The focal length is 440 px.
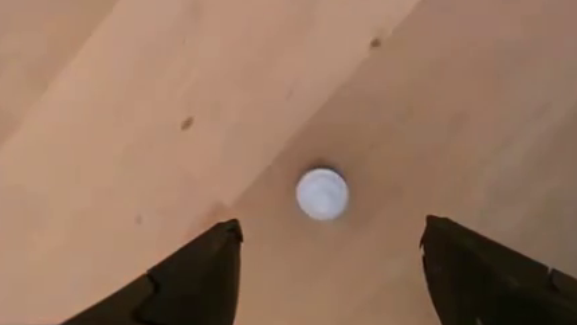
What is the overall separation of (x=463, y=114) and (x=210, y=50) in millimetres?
112

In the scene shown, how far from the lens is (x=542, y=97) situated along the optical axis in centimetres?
18.2

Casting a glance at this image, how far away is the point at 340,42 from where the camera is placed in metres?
0.18

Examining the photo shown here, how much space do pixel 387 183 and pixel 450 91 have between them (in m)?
0.05

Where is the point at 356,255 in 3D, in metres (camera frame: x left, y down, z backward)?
(-0.030, 0.041, -0.191)

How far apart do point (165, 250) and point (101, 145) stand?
55 mm

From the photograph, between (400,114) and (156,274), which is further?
(400,114)

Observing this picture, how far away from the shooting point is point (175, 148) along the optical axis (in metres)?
0.19

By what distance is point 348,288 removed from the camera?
19.3cm

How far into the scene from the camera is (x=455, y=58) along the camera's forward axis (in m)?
0.18

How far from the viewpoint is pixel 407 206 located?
0.619ft

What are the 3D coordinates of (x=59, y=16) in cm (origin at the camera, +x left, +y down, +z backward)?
(10.0, -6.4, -18.8)

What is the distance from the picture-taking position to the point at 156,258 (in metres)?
0.20

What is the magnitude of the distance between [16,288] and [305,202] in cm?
14.5

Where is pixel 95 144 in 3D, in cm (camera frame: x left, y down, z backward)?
(8.5, -0.8, -19.2)

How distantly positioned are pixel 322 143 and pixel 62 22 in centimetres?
12.6

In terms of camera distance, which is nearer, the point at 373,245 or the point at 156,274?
the point at 156,274

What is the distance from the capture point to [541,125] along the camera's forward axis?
18.3cm

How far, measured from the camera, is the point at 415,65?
0.602 feet

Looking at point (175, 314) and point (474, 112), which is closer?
point (175, 314)

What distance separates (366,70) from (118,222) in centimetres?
12.8
